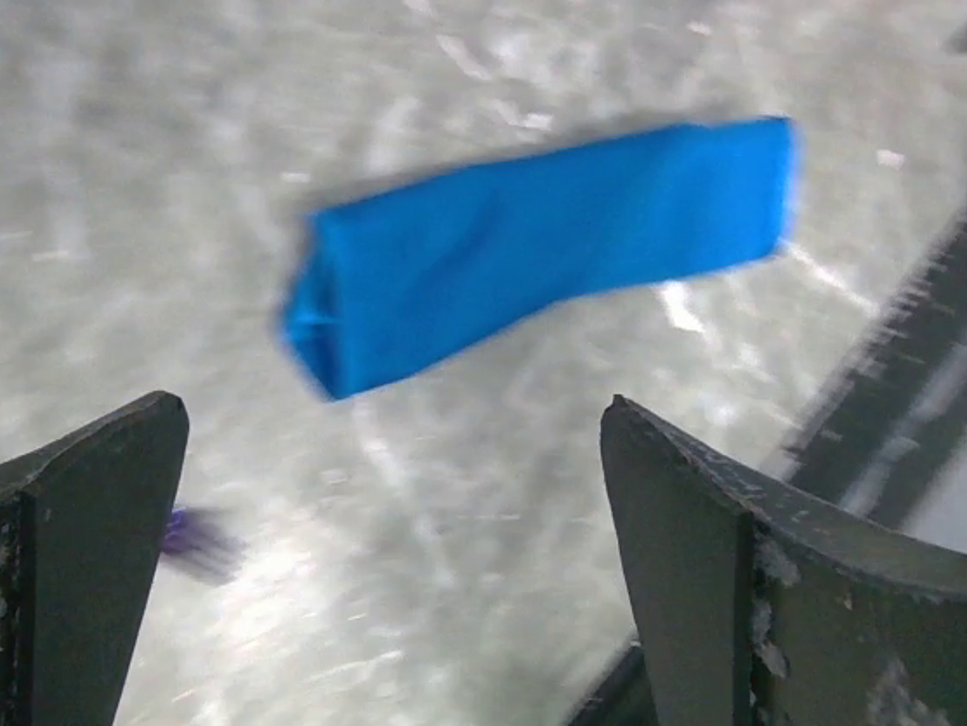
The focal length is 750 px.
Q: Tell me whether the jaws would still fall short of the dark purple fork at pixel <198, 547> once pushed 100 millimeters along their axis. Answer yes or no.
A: no
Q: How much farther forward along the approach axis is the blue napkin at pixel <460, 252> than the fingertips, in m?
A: roughly 0.166 meters
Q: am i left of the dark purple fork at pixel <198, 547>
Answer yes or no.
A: no
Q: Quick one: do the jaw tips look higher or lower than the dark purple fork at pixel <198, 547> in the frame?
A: higher
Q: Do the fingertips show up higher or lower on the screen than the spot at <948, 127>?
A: lower
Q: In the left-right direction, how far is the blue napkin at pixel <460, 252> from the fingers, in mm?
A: 24 millimeters right
